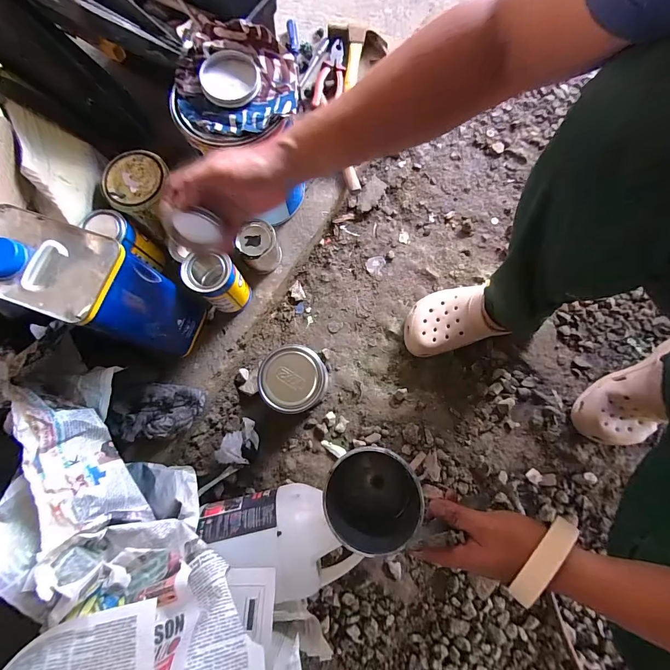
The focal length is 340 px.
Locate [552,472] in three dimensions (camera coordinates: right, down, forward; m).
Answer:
(0.397, 0.251, 0.613)

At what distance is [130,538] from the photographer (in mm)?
446

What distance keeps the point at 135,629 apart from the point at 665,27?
597 millimetres

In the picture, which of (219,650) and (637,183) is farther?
(219,650)

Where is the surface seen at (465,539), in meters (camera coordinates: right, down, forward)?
(0.127, 0.198, 0.325)

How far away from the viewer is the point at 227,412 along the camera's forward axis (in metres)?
0.633

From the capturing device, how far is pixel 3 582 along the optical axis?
0.401m

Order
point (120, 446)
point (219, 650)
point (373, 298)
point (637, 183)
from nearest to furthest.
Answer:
point (637, 183) < point (219, 650) < point (120, 446) < point (373, 298)

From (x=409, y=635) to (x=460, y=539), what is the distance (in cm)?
39.4

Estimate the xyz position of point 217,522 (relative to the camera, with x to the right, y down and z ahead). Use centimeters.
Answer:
(-16.9, 27.0, 48.2)

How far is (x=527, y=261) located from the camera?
372 mm

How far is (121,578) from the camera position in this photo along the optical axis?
44.5 centimetres

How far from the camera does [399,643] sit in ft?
1.857

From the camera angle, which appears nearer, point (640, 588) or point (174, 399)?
point (640, 588)

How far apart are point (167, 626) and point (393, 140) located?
0.616 metres

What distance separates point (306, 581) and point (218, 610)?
124 mm

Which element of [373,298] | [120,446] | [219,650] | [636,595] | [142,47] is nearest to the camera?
[636,595]

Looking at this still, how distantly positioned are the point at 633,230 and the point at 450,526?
30.0 centimetres

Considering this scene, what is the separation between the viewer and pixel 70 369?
531mm

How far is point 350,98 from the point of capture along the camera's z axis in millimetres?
332

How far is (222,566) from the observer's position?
0.426 metres

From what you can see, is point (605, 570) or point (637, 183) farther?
point (605, 570)

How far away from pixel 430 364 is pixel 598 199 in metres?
0.437
